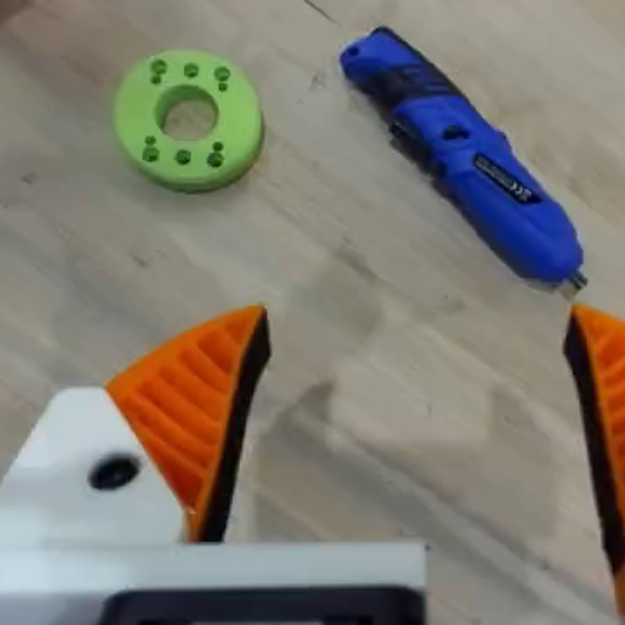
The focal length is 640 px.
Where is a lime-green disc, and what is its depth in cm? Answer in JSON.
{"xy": [193, 165], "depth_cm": 38.9}
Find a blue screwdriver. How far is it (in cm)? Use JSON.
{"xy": [445, 136], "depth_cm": 40.0}
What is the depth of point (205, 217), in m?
0.404
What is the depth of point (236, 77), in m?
0.402
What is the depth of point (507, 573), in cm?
39.7
